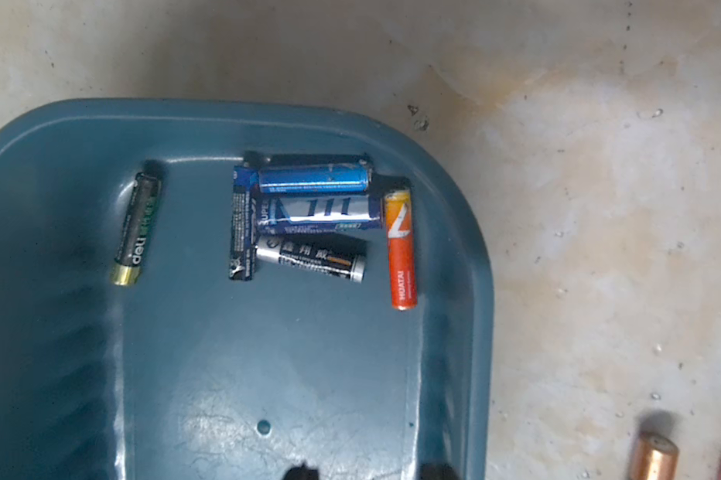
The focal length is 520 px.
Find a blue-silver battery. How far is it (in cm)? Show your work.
Position in the image: (333, 176)
Endpoints: (257, 177), (370, 176)
Size in pixels = sqrt((370 - 257)^2 + (177 - 176)^2) = 113 px
Real size ≈ 4.3 cm
Depth = focal length * real size / size in pixels = 520 * 4.3 / 113 = 19.8 cm
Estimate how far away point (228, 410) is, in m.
0.218
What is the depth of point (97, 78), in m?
0.213
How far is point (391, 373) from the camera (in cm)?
21.0
